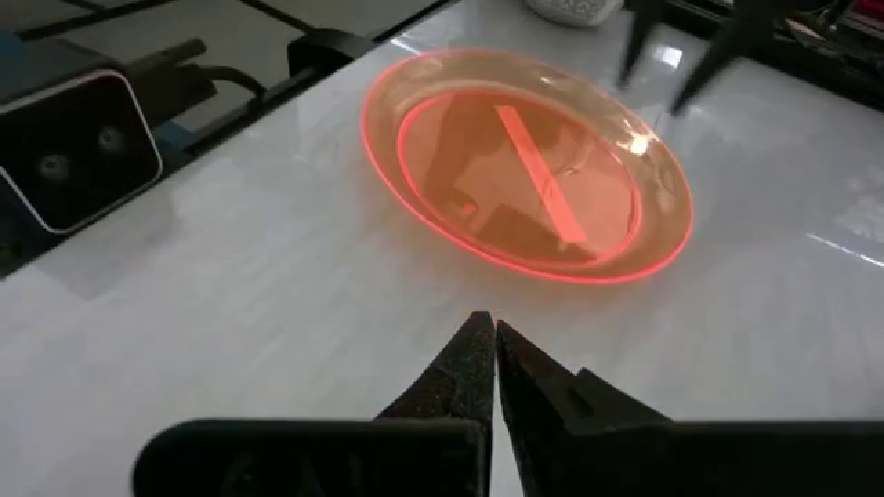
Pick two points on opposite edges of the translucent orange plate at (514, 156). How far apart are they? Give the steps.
Physical size: about 15.8 cm
Edge pixels: (366, 100), (689, 232)
Apparent size = sqrt((689 - 366)^2 + (232 - 100)^2) = 349 px
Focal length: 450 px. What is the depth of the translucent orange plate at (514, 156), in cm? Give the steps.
Depth = focal length * physical size / apparent size = 450 * 15.8 / 349 = 20.4 cm
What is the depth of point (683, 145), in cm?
26.8
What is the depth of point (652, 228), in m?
0.203
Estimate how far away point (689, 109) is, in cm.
30.0
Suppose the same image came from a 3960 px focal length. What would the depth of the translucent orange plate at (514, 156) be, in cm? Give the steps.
Depth = focal length * physical size / apparent size = 3960 * 15.8 / 349 = 179.3 cm
